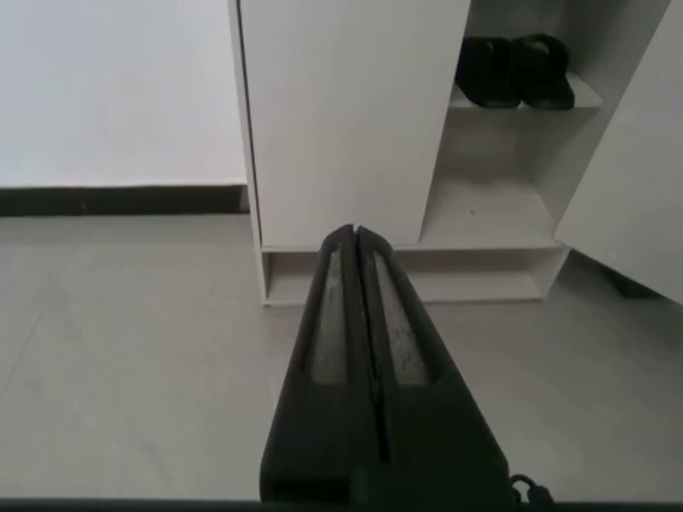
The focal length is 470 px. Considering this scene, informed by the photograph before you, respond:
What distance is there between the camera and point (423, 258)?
3.249 ft

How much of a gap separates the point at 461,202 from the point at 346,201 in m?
0.291

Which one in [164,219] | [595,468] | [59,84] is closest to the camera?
[595,468]

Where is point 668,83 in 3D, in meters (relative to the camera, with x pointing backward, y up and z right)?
(-0.634, 0.228, 0.429)

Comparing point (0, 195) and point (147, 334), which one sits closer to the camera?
point (147, 334)

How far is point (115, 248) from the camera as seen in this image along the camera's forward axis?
0.993 m

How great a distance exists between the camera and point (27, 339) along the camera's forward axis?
0.828 metres

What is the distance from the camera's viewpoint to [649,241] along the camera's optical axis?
74.6cm

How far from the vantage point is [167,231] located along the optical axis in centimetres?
104.0

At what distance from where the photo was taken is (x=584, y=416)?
0.800 meters

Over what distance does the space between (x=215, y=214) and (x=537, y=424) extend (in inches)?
30.98

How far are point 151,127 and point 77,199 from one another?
10.47 inches

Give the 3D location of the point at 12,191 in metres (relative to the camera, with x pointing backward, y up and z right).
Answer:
(-0.999, 0.145, -0.739)

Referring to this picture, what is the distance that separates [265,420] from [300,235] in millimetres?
309

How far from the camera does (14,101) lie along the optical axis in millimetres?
876

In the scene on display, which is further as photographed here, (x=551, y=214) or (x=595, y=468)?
(x=551, y=214)

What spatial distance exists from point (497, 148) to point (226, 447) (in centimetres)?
81.8

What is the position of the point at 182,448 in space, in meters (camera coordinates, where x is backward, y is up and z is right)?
(-0.709, -0.300, -0.248)

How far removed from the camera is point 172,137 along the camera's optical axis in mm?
959

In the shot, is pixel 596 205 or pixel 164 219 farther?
pixel 164 219

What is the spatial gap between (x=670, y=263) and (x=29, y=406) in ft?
3.451

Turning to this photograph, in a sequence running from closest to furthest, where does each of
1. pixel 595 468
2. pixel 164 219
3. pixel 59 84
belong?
1. pixel 595 468
2. pixel 59 84
3. pixel 164 219

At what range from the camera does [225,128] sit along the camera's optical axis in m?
0.957
